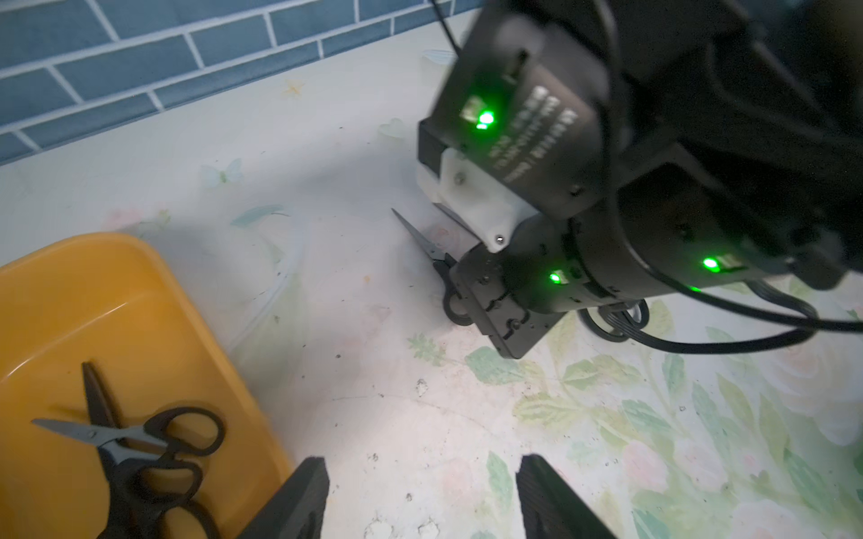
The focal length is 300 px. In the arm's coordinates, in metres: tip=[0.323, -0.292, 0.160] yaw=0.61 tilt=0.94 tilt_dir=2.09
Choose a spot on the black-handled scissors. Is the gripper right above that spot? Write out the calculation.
Black-handled scissors: pixel (442, 261)
Going straight down, the gripper lands at: (398, 451)
Offset right in the picture ≈ 0.036 m
Offset up in the picture ≈ 0.151 m
Picture right, in the arm's axes = (cos(yaw), sin(yaw)) = (cos(0.61), sin(0.61)) = (0.820, 0.573)
Picture up, in the arm's axes = (-sin(yaw), cos(yaw)) = (-0.573, 0.820)
Move = offset right · picture right + offset up · picture up = 0.036 · (0.820, 0.573) + 0.151 · (-0.573, 0.820) = (-0.057, 0.144) m
Goal = tip + move = (0.323, -0.292) + (-0.057, 0.144) = (0.266, -0.148) m
Length of the move = √((-0.057)² + 0.144²) = 0.155 m
Lined up (within 0.02 m)? 0.155 ≥ 0.02, so no
